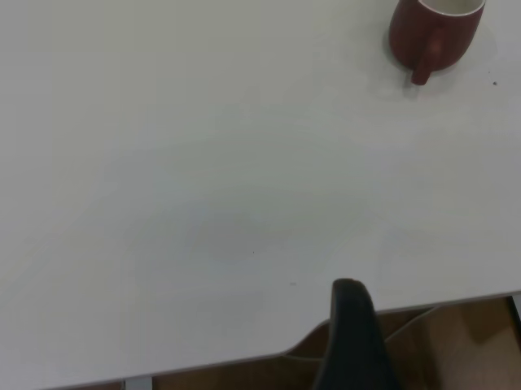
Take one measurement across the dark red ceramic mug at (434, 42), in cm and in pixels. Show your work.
Actual size ≈ 8.7 cm
Edges: (389, 42), (470, 42)
Size in the image = 470 - 389 = 81 px
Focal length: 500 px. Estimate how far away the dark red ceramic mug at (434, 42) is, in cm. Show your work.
Distance from the camera = focal length × actual size / size in the image = 500 × 8.7 / 81 = 53.7 cm
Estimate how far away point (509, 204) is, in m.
0.507
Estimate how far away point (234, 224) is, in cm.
49.2
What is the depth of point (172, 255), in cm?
47.7
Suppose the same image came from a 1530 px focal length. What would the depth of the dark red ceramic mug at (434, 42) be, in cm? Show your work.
Distance from the camera = focal length × actual size / size in the image = 1530 × 8.7 / 81 = 164.3 cm
